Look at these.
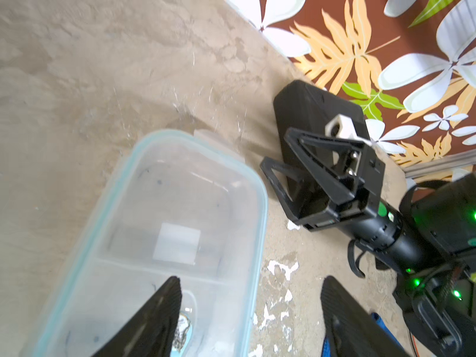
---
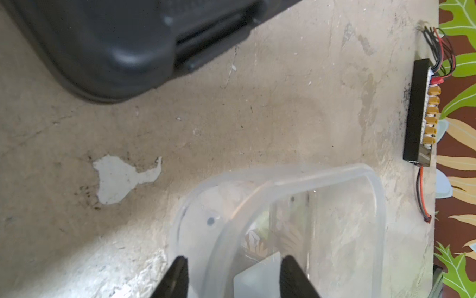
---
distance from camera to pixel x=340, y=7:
21.5 centimeters
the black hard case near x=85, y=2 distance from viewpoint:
4.5 centimeters
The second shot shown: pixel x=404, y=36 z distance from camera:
31.6 centimeters
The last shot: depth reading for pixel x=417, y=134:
33.2 centimeters
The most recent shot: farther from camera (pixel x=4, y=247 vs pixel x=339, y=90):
Pixel x=339, y=90
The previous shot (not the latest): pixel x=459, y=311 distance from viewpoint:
16.7 centimeters
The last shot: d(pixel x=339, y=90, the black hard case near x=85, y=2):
22.0 centimeters
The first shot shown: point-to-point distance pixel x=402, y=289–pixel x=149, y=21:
42.7 centimeters
